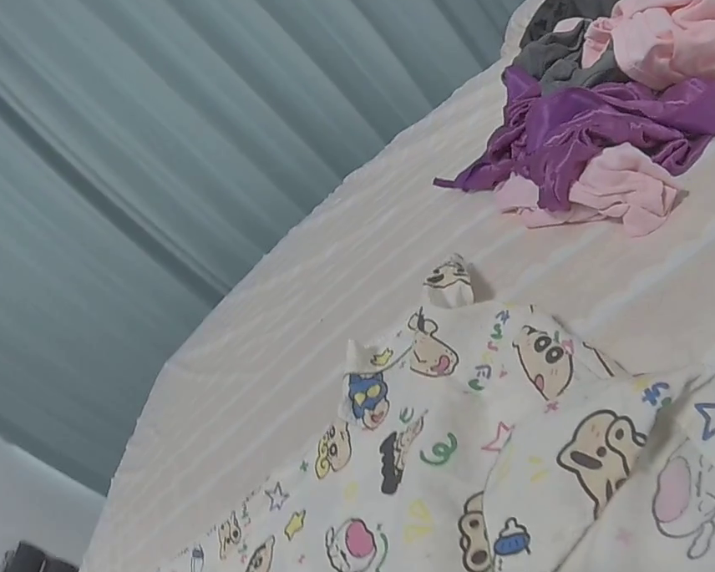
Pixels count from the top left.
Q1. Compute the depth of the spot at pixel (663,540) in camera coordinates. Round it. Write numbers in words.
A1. Twelve centimetres.

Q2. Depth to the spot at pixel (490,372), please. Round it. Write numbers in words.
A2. Twenty-five centimetres.

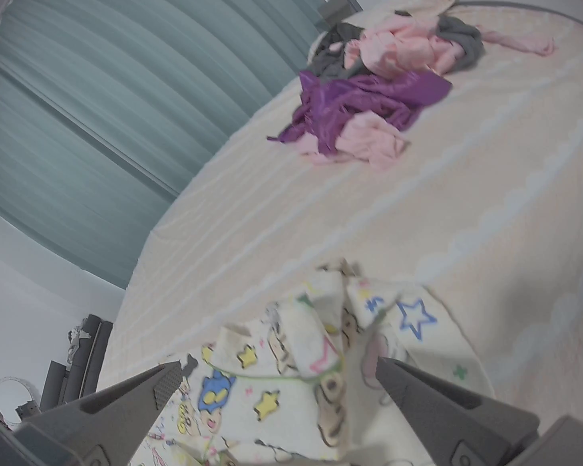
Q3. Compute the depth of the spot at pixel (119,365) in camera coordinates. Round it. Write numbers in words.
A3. Forty centimetres.

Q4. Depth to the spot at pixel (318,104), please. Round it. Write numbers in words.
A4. Twenty-nine centimetres.

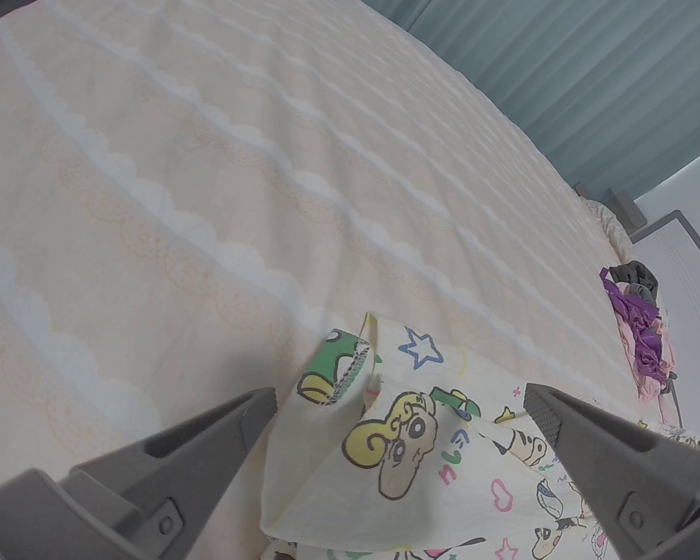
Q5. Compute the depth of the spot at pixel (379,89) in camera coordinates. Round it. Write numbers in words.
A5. Thirty-one centimetres.

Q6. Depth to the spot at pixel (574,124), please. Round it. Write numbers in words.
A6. Ninety-three centimetres.

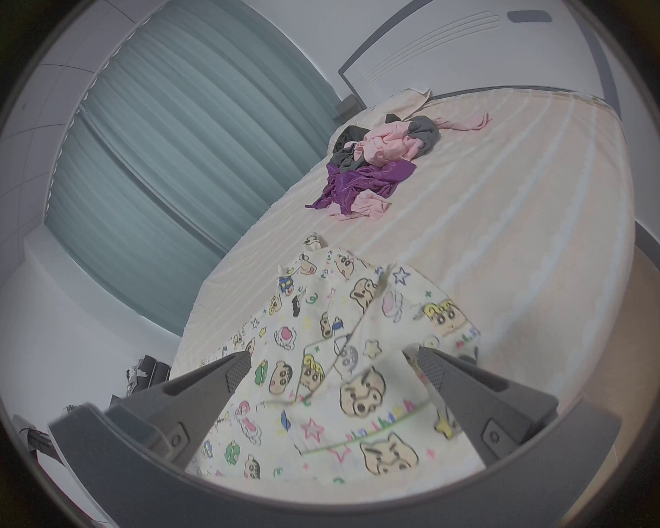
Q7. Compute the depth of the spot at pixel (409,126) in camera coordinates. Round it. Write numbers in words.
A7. Thirty-six centimetres.

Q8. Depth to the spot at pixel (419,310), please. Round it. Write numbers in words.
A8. Eighteen centimetres.

